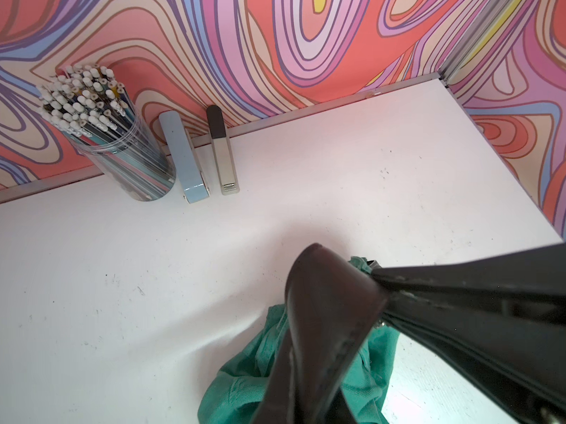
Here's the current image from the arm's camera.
[INFO] farther from viewpoint the belt at pixel (325, 311) vs the point at (436, 102): point at (436, 102)
[INFO] the point at (214, 124) camera range (millimeters): 436
[INFO] the point at (217, 204) distance from lens (millimeters): 442
